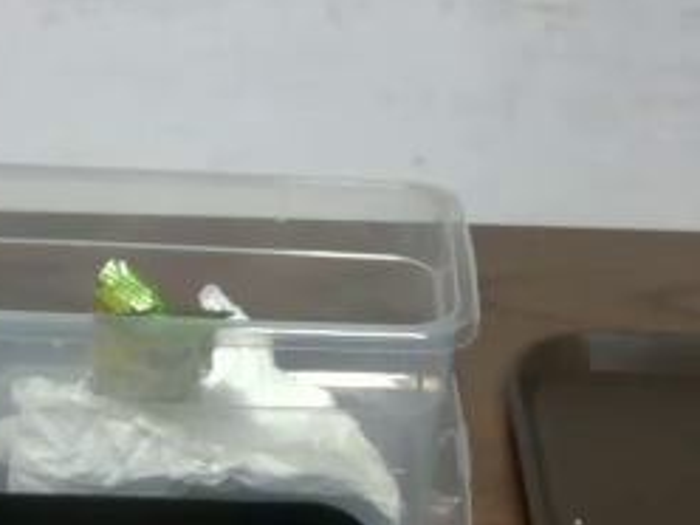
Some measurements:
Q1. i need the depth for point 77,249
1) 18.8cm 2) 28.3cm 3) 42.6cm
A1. 3

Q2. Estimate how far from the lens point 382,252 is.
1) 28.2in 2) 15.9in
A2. 2

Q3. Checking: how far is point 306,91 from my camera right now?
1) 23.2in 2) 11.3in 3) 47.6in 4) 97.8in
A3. 1

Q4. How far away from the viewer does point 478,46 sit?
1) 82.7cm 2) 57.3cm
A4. 2

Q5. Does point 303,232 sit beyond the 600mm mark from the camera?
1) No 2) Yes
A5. 1

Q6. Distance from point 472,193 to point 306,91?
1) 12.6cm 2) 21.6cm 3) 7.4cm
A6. 1

